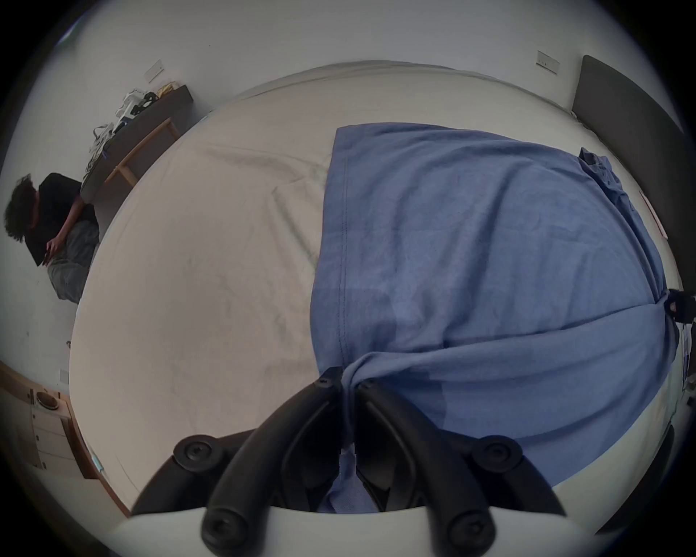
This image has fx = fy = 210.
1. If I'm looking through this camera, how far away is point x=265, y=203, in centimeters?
Roughly 19cm from the viewpoint.
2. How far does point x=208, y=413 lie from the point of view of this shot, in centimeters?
Maybe 11cm.
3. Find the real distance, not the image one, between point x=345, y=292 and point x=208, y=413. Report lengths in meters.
Around 0.14m, point to point.
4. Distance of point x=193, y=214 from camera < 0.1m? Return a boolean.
false
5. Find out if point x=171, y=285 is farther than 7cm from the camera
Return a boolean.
true
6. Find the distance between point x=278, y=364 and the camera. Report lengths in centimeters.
Roughly 12cm from the viewpoint.
